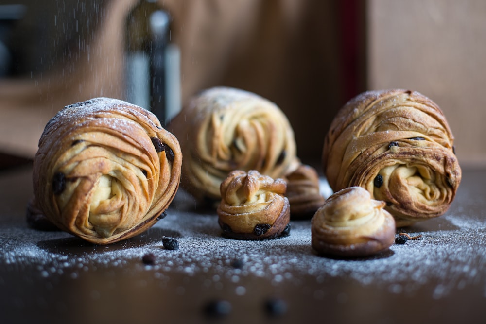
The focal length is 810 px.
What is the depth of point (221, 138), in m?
0.607
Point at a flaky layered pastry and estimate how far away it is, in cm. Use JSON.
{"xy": [106, 170], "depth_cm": 47.3}
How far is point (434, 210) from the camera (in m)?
0.520
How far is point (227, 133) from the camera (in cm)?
61.4
